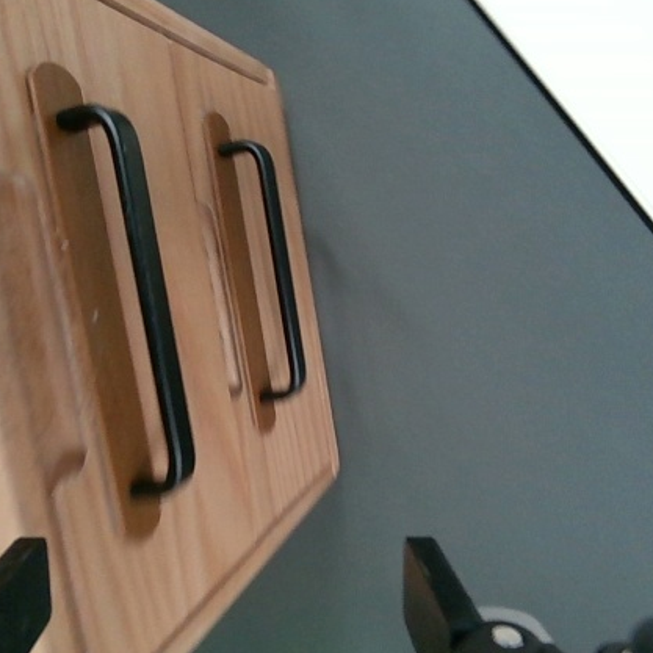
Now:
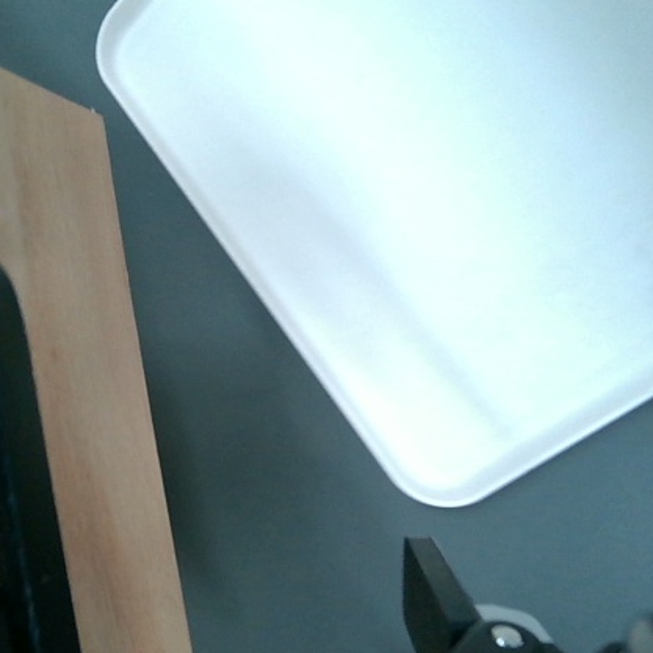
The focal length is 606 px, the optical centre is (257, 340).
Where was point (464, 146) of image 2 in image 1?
out of view
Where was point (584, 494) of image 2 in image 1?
out of view
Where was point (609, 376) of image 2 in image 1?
out of view
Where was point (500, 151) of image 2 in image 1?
out of view
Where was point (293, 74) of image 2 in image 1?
out of view
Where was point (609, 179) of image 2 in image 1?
out of view
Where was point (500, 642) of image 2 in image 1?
on the gripper
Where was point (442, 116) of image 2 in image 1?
out of view
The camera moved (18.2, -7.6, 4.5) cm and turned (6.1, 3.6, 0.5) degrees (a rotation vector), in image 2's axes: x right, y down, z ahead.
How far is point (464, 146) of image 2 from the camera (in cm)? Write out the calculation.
Same point in image 1: out of view, so can't triangulate
Estimated depth: about 32.9 cm
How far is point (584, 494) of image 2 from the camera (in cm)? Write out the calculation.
Same point in image 1: out of view, so can't triangulate
Estimated depth: about 32.2 cm
